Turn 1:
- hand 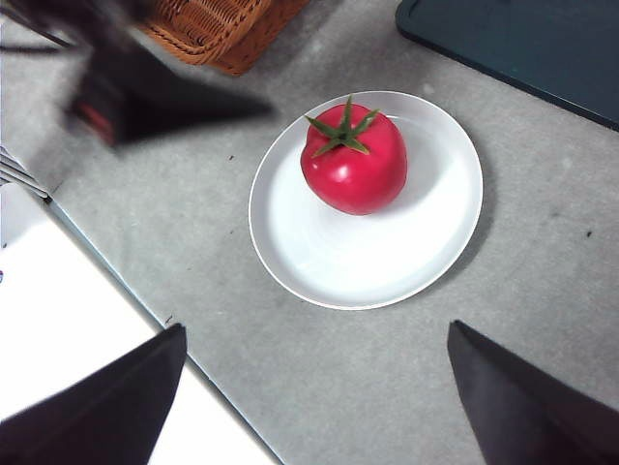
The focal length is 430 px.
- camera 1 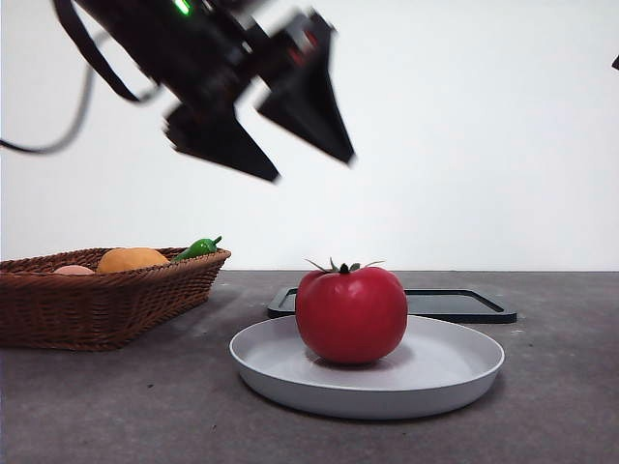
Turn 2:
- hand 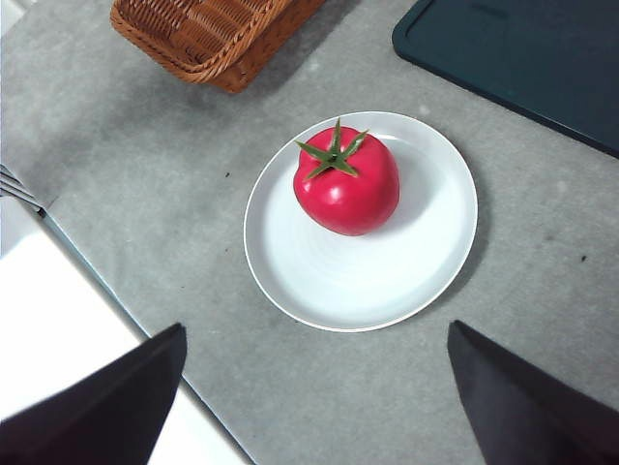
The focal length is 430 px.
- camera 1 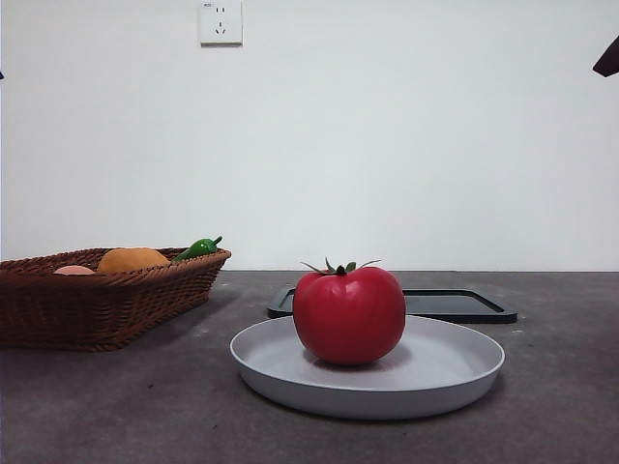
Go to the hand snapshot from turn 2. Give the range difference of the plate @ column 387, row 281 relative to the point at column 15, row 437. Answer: 259 millimeters
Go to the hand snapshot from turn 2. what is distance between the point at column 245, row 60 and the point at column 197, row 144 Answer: 95 millimeters
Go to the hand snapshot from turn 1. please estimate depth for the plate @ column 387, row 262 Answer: 331 millimeters
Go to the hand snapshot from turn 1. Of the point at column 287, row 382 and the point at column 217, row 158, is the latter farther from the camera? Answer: yes
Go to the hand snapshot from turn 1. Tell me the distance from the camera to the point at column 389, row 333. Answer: 316 millimeters
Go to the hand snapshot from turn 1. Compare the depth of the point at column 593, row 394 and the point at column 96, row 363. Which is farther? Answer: the point at column 96, row 363
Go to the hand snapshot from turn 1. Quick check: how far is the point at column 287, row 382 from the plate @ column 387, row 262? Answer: 118 millimeters
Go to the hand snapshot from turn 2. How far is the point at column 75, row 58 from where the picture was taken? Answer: 564 millimeters
